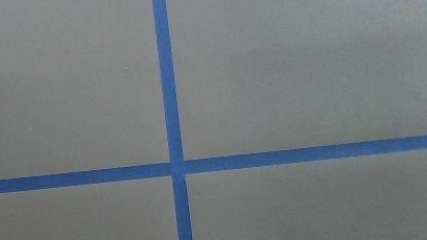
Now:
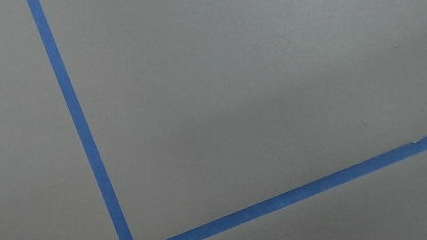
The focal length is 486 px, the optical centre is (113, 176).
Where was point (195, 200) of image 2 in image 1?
[257, 126]
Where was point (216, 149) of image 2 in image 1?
[294, 79]
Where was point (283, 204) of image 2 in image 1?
[346, 153]
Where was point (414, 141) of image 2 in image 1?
out of view
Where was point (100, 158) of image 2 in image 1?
[171, 55]
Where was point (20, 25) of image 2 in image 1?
out of view
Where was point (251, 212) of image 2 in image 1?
[310, 153]
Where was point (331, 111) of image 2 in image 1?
[426, 72]
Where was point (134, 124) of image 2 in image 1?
[216, 29]
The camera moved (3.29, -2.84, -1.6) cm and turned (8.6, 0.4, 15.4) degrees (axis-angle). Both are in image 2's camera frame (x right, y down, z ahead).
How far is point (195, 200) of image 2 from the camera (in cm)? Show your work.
Match in image 1: (257, 126)
Lens distortion: small
Corrected for the turn = (257, 126) rotated by (-8.6, -0.4, -15.4) degrees = (243, 163)
Shift in x = 243 − 195 = 48 px
Pixels from centre = 243 − 113 = 130 px
Depth = (focal length × move right − pixels from centre × move ahead) / shift = (486 × 3.29 − 130 × (-1.6)) / 48 = (1598.94 − (-208)) / 48 = 1806.94 / 48 = 37.6 cm
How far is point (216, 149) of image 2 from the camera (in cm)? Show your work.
Match in image 1: (294, 79)
Lens distortion: small
Corrected for the turn = (294, 79) rotated by (-8.6, -0.4, -15.4) degrees = (264, 110)
Shift in x = 264 − 216 = 48 px
Pixels from centre = 264 − 113 = 151 px
Depth = (focal length × move right − pixels from centre × move ahead) / shift = (486 × 3.29 − 151 × (-1.6)) / 48 = (1598.94 − (-241.6)) / 48 = 1840.54 / 48 = 38.3 cm
